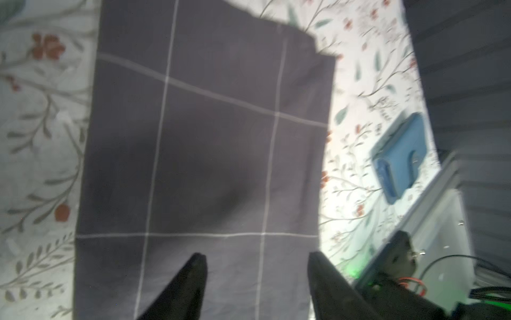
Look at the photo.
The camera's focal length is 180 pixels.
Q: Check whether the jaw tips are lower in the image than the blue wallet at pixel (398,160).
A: yes
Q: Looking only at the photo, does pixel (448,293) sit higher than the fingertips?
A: no
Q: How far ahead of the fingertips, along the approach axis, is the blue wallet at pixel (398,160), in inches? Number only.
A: 5.6
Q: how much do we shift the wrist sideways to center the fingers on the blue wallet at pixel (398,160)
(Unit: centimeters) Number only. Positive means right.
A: 18.4
